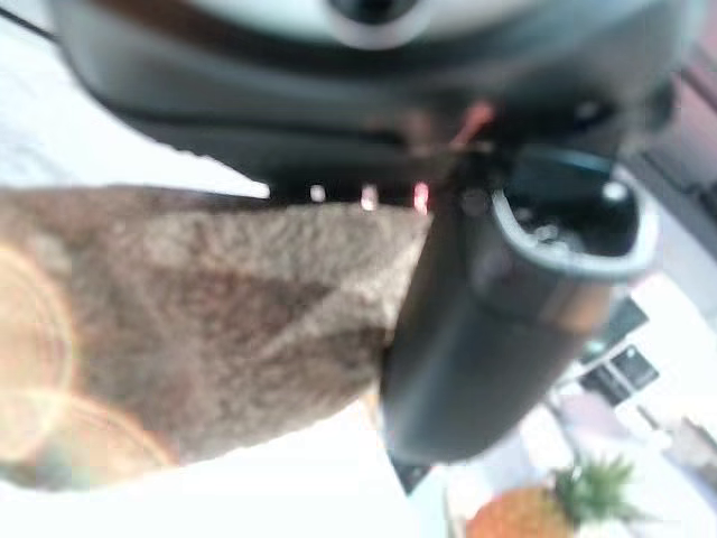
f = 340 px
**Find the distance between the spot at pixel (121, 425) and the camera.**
It's roughly 11.8 centimeters from the lens.

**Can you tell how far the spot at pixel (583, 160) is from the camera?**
It's 5.0 centimeters away.

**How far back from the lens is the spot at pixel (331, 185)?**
The depth is 7.7 centimeters.

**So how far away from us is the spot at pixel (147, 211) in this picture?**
Somewhere near 8.4 centimeters.

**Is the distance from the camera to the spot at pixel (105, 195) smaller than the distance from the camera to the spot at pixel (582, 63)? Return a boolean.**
False

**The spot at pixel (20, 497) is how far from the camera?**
It's roughly 13.0 centimeters from the lens.

